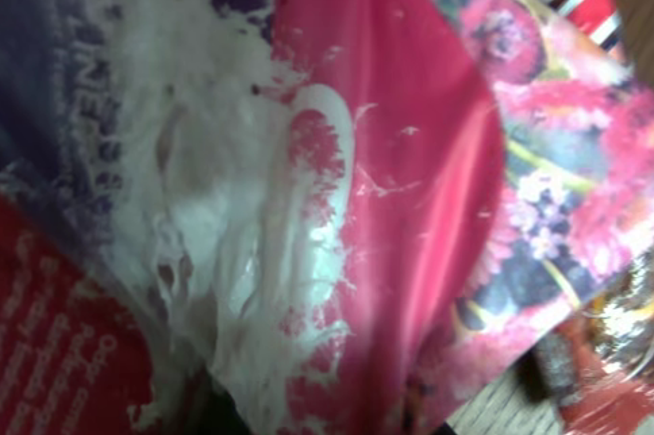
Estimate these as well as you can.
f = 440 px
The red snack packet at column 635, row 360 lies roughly 7.3 cm from the fingertips.
